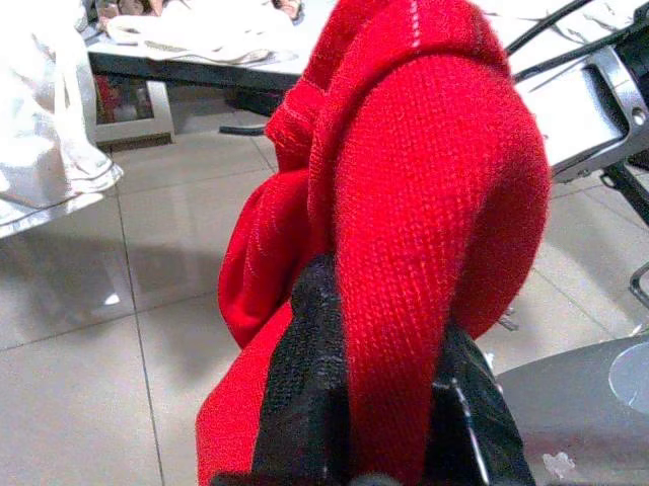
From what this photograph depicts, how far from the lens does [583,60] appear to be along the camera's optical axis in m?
0.20

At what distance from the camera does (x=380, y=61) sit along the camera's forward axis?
0.06 m

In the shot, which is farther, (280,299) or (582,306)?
(582,306)

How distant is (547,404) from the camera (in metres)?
0.29

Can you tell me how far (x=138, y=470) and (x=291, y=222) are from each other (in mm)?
834

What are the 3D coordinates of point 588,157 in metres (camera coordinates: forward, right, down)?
(0.202, 0.128, -0.044)

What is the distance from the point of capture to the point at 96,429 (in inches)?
30.82

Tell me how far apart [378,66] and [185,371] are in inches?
36.68

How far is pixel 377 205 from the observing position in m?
0.06

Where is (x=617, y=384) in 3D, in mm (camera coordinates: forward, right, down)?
(259, 182, 88)

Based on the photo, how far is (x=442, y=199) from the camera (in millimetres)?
55

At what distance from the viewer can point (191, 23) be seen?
406 millimetres

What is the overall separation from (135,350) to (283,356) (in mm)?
955

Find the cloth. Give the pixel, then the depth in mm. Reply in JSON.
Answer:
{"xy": [427, 201], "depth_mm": 55}

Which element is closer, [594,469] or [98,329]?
[594,469]

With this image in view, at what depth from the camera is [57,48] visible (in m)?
0.34

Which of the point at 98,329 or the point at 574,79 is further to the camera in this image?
the point at 98,329

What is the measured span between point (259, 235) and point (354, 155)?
2.16 inches
